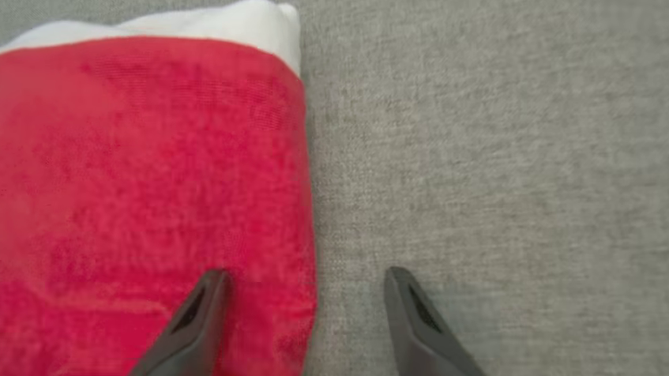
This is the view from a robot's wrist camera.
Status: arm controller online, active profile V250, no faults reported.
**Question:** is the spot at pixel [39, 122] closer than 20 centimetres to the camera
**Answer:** yes

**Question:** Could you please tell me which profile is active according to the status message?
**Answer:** The active profile is V250.

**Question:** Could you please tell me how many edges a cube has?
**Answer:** A cube has twelve edges.

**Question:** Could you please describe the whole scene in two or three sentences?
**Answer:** A folded piece of red fabric lies on the left, with some white fabric showing along its top edge. The rest of the view is a plain grey woven surface. Two dark gripper fingers reach in from the bottom of the picture, which is slightly blurry.

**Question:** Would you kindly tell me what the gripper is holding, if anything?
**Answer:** The gripper does not appear to be holding anything, as its fingers are open with nothing gripped between them.

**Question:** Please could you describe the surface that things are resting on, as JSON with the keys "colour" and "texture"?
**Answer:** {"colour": "grey", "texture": "woven fabric"}

